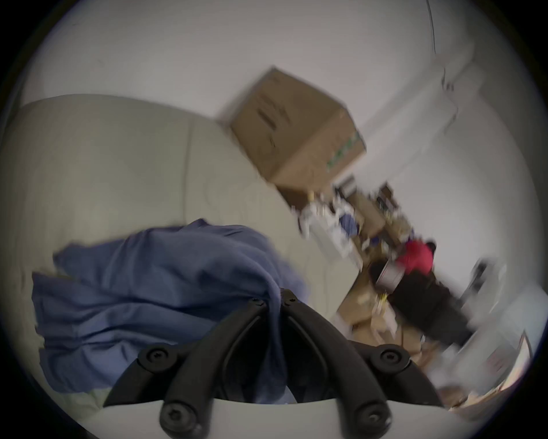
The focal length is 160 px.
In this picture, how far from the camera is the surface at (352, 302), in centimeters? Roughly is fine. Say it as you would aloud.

one hundred fourteen centimetres

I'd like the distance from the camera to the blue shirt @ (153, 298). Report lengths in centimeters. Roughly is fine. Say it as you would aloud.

eighteen centimetres

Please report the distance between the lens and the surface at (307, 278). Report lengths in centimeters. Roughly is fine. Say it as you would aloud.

forty-nine centimetres

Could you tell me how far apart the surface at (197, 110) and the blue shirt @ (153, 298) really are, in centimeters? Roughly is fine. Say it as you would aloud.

ninety-nine centimetres

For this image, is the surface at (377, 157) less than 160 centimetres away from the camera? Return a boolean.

false

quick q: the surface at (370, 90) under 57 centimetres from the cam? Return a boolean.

false

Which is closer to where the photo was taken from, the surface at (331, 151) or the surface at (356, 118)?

the surface at (331, 151)

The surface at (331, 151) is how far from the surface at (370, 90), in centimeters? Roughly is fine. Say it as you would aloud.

one hundred twenty-four centimetres

